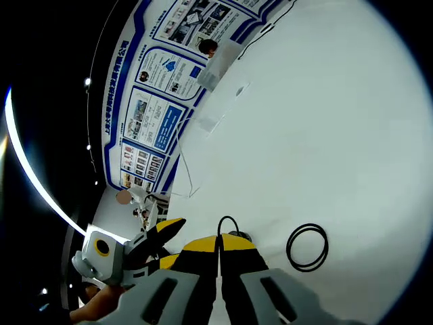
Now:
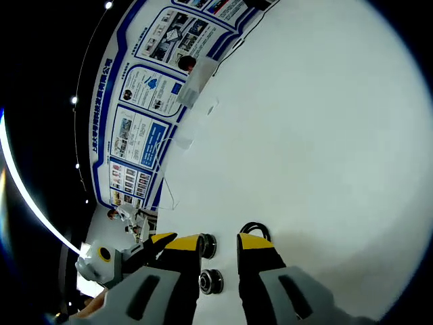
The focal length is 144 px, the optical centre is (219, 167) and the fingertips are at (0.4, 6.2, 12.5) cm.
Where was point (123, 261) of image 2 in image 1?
[125, 255]
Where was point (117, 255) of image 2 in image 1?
[118, 248]
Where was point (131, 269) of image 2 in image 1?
[135, 265]
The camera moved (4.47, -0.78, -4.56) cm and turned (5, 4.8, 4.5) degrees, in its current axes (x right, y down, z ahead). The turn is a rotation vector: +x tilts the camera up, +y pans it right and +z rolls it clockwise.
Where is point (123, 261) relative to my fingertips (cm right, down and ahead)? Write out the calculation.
In image 1: (125, 255)
Lens distortion: too large to triangulate
Estimated depth: about 17.3 cm
Right of the camera: about -17.3 cm
Down from the camera: about 16.9 cm
Offset = (right, down, depth) - fingertips = (-17.3, 16.9, 17.3) - (0.4, 6.2, 12.5) = (-17.7, 10.7, 4.8) cm
Between the fingers? no
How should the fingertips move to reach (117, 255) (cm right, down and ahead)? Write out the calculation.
In image 1: (118, 248)
Lens distortion: too large to triangulate
Estimated depth: about 17.4 cm
Right of the camera: about -18.6 cm
Down from the camera: about 16.0 cm
Offset = (right, down, depth) - fingertips = (-18.6, 16.0, 17.4) - (0.4, 6.2, 12.5) = (-19.0, 9.8, 4.9) cm
Between the fingers? no
